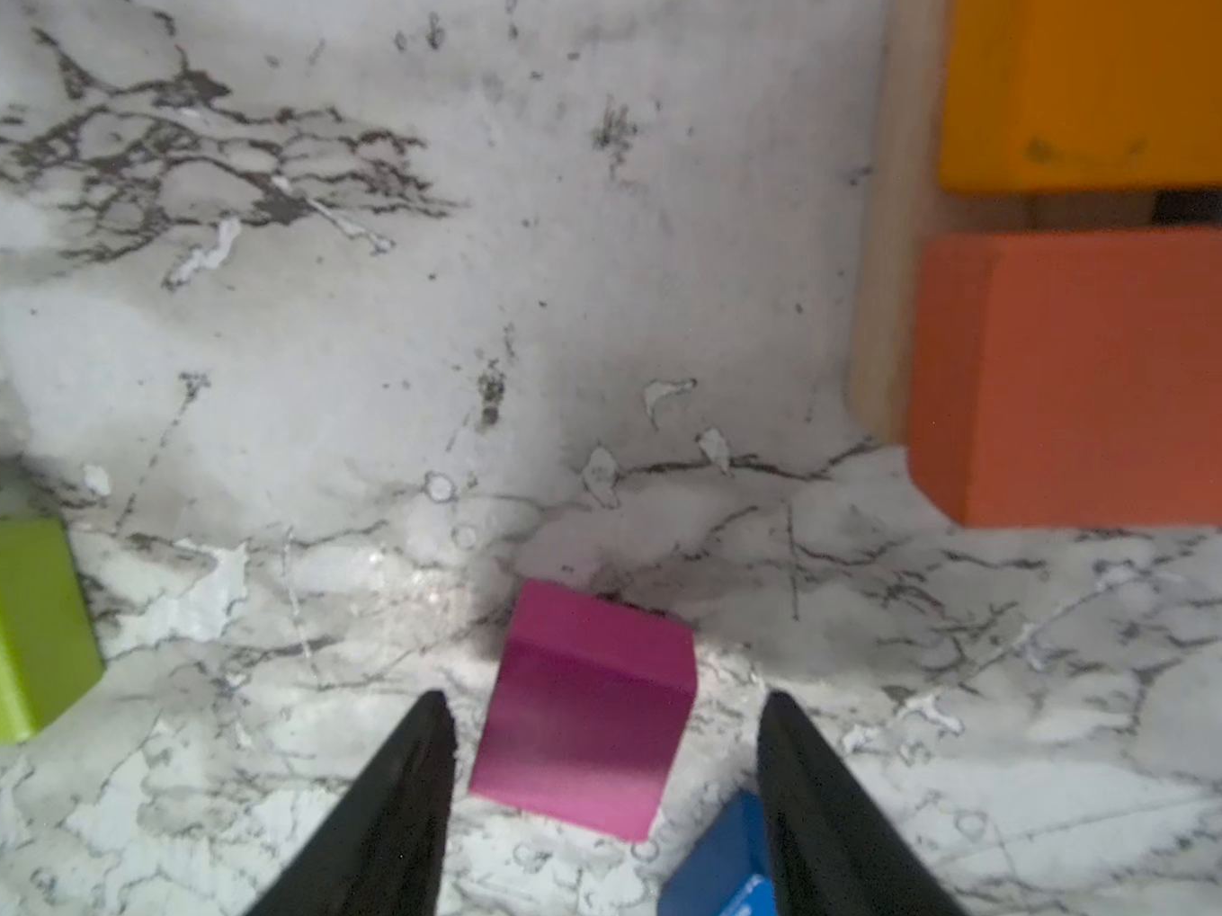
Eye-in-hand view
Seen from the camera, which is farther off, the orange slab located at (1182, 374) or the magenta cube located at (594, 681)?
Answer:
magenta cube
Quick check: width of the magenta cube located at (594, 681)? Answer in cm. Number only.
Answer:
2.9
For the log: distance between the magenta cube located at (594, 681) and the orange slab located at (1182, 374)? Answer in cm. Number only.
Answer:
7.9
